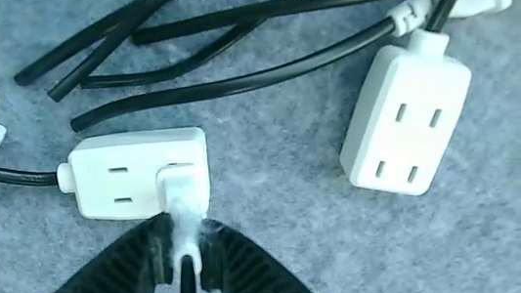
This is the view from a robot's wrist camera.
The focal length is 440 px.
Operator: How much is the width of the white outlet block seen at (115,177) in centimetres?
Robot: 3.3cm
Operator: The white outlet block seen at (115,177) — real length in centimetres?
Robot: 5.8cm
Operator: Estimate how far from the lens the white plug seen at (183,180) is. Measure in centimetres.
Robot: 15.1cm
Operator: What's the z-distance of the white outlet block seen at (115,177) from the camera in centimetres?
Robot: 16.0cm
